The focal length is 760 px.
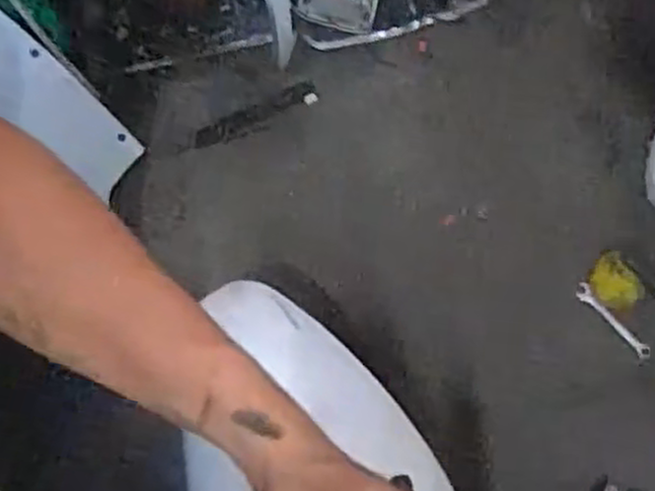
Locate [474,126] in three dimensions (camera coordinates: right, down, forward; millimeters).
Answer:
(277, -223, 1396)

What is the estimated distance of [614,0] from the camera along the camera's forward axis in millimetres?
1339

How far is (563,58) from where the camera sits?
1.349 meters

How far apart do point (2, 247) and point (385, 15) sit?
112.0 cm

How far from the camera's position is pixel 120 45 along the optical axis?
57.36 inches

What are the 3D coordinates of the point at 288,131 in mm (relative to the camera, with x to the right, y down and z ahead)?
(-67, -214, 1442)

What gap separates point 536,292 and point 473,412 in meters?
0.247

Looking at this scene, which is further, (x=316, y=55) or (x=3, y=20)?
(x=316, y=55)

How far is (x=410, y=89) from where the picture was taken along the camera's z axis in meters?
1.410

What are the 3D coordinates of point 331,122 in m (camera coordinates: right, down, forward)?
(0.013, -0.230, 1.429)

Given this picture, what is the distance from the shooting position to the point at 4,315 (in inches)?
15.93

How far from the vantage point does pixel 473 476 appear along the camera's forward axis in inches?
53.80

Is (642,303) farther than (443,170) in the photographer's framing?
No

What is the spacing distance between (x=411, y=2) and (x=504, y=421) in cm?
78.0

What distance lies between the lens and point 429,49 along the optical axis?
139.5 cm

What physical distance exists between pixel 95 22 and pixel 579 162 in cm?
91.4

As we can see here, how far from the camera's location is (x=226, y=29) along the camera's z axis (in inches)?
57.10

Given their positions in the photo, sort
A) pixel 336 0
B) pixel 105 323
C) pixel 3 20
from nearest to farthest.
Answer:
pixel 105 323, pixel 3 20, pixel 336 0

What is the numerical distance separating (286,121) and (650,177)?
666 mm

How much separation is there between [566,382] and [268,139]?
0.699 metres

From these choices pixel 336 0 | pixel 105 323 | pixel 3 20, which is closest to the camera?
pixel 105 323

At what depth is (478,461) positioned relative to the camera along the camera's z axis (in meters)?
1.363
